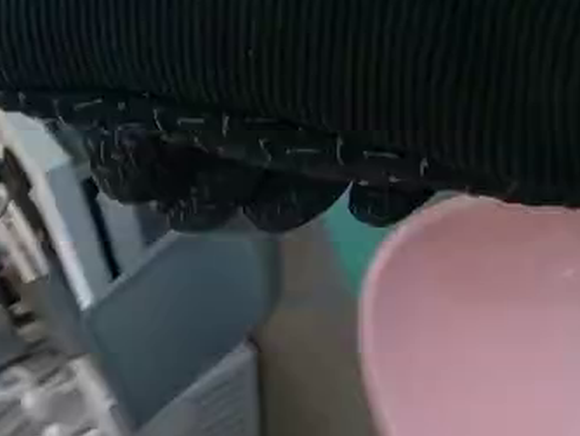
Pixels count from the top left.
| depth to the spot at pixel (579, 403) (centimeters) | 27.8 |
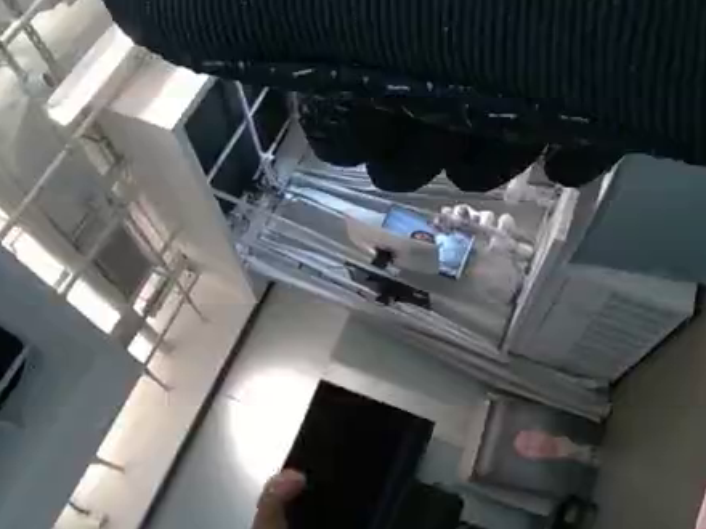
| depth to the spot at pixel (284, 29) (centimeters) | 9.0 |
